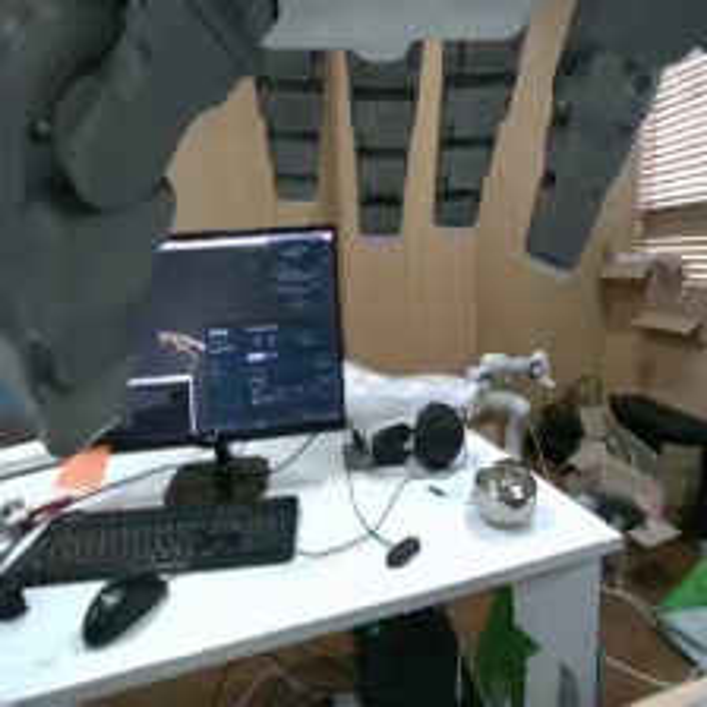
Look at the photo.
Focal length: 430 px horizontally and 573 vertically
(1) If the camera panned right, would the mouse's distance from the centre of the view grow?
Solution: yes
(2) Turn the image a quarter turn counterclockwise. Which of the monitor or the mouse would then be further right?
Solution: the mouse
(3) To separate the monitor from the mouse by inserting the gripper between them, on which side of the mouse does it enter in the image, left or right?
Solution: right
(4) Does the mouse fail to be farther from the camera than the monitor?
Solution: yes
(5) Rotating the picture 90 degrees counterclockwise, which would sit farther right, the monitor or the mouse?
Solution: the mouse
